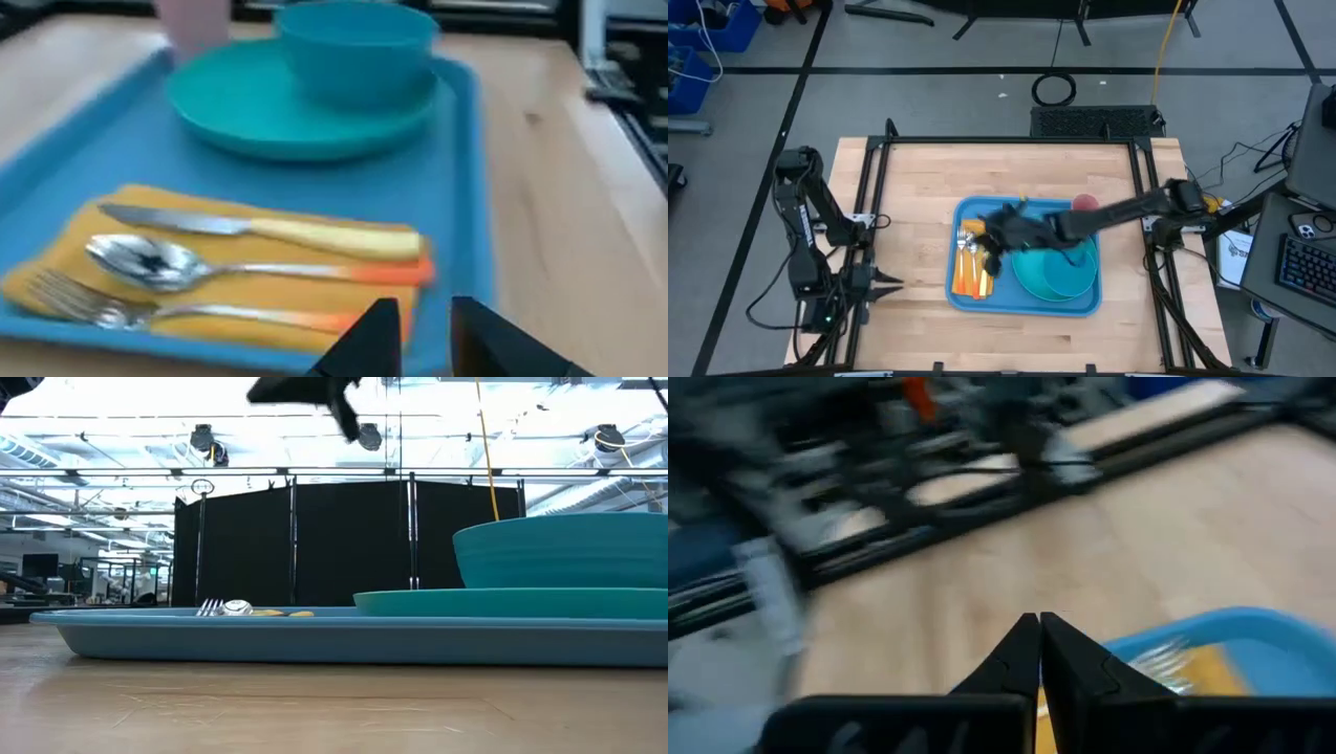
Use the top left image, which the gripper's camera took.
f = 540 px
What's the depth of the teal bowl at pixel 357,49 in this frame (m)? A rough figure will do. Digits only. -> 0.45
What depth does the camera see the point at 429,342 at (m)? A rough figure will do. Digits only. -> 0.29
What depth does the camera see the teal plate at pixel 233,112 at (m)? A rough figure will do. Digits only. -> 0.52
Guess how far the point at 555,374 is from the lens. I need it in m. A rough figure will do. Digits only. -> 0.07
